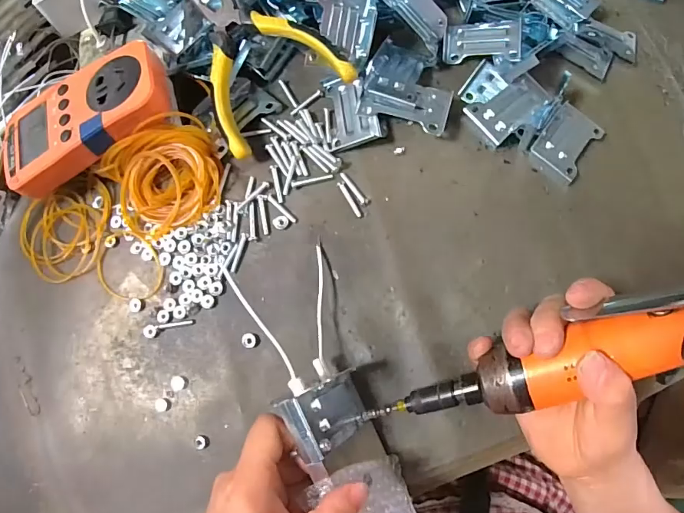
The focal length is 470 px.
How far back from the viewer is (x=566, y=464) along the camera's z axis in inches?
9.26

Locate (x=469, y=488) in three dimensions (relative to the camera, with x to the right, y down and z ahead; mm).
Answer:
(96, 176, 319)

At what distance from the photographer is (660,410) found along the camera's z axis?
0.91 meters

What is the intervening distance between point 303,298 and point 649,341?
0.20 meters

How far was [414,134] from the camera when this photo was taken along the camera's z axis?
12.57 inches

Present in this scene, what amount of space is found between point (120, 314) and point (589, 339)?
0.978 ft

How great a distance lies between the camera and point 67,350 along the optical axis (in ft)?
0.99

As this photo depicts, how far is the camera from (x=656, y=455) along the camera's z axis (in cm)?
83.2

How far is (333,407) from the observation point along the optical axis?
25.2 centimetres

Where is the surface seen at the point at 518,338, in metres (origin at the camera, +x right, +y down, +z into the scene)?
(0.086, 0.039, 0.217)

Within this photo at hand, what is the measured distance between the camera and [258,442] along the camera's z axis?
23.0 centimetres

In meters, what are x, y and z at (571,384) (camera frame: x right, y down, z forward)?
(0.113, 0.061, 0.205)

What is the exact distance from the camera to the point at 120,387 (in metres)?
0.29

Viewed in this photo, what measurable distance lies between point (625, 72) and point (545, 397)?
0.29 metres

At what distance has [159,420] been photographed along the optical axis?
0.945ft
